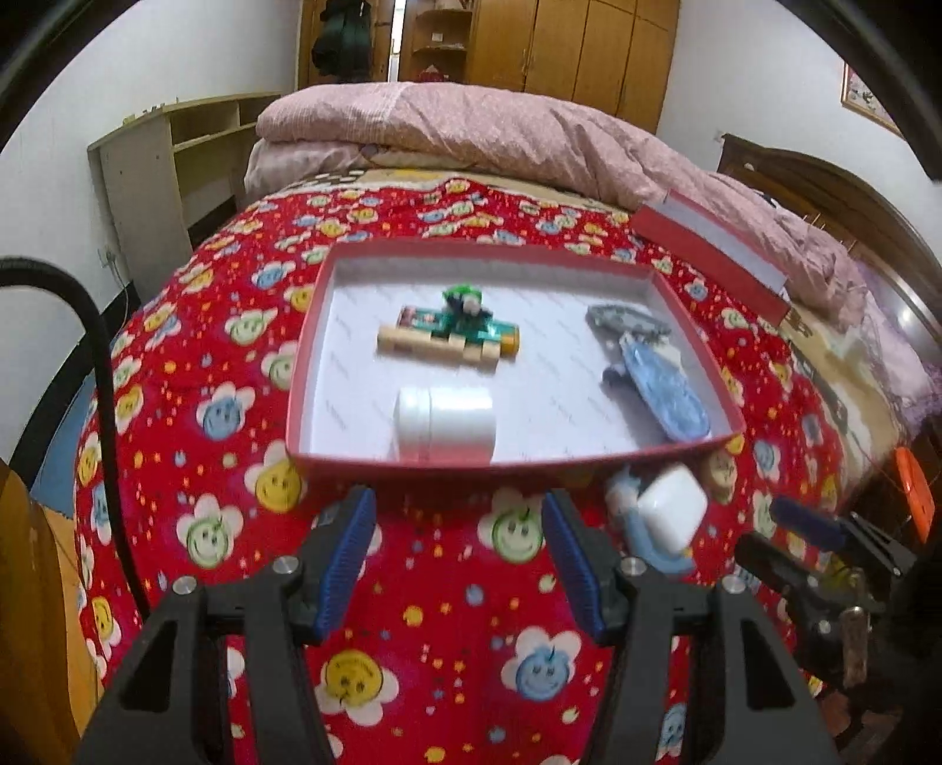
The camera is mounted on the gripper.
Give the wooden strip's coordinates in the camera frame, in centimeters, with axes x right, y down, z forward.
[-1.9, -3.6, 21.5]
What is the position of the white jar expressed in the camera frame? Axes: x right, y down, z forward. Answer in centimeters.
[-0.5, 0.8, 15.4]
Express the location of the blue tape dispenser relative to the camera as a 3D vector in centimeters, with the axes being x right, y down, z forward.
[13.2, -0.8, 19.9]
